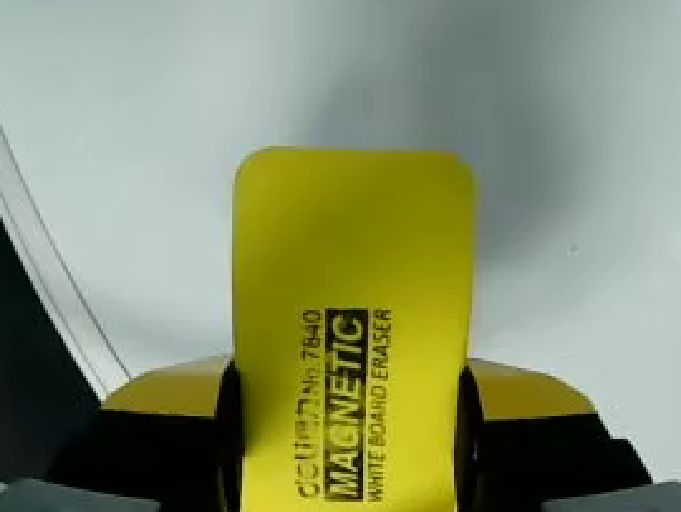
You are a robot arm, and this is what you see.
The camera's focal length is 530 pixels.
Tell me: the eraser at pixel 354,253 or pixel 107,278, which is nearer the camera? eraser at pixel 354,253
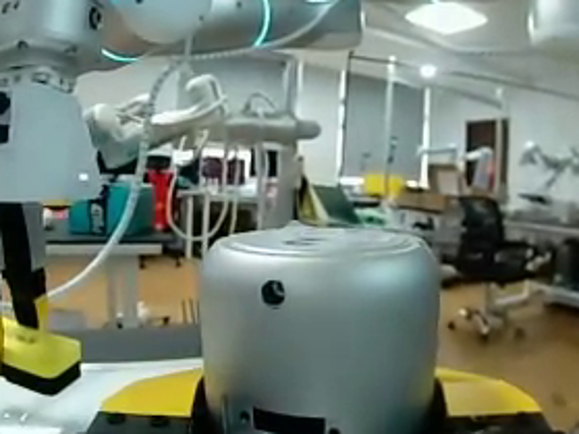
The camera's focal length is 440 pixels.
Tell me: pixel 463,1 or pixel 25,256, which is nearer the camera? pixel 25,256
